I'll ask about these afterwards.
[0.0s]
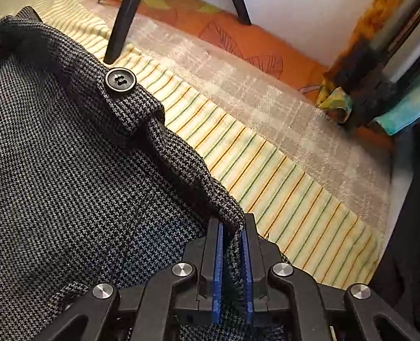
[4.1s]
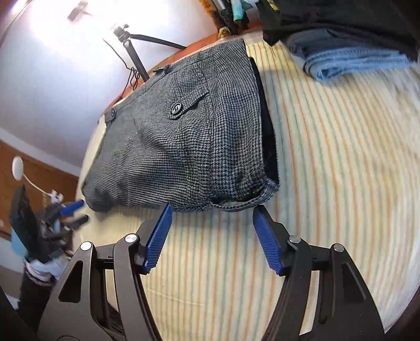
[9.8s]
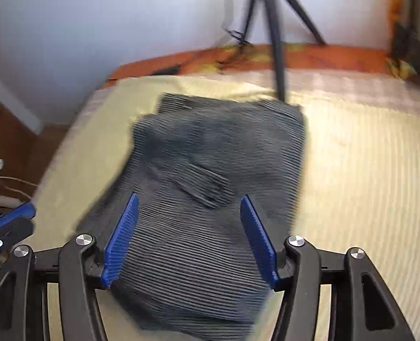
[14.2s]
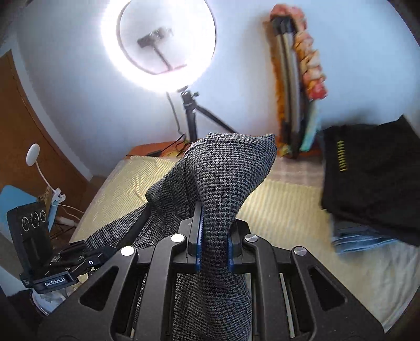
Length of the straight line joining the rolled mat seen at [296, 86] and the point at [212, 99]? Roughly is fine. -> 216 mm
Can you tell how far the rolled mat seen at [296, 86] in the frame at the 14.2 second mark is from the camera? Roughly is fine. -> 229 mm
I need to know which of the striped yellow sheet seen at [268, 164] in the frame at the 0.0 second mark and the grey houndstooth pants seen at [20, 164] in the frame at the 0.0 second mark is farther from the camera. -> the striped yellow sheet
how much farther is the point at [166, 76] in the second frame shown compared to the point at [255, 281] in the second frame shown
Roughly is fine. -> 118 mm
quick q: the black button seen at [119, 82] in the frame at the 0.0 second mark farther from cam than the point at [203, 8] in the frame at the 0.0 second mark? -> nope
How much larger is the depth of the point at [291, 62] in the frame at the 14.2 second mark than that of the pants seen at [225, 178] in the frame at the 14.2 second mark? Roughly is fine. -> 107 mm
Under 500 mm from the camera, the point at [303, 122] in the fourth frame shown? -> yep
